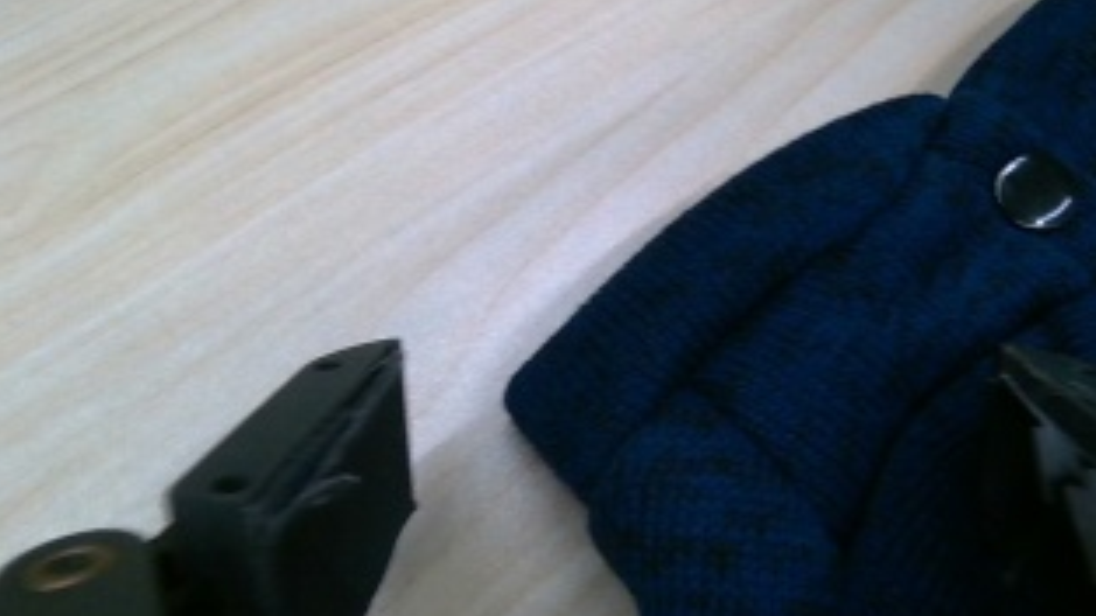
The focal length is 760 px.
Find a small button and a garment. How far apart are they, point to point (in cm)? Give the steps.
Small button: pixel (1038, 187), depth ~ 10.1 cm
Garment: pixel (747, 404), depth ~ 8.6 cm
Offset across the image ~ 5.0 cm
Depth offset = 10.1 - 8.6 = 1.5 cm
Total distance = sqrt(offset across the image**2 + depth offset**2) = sqrt(5.0**2 + 1.5**2) = 5.2 cm
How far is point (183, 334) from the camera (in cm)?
11.9
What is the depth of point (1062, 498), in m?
0.072
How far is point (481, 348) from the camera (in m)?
0.123
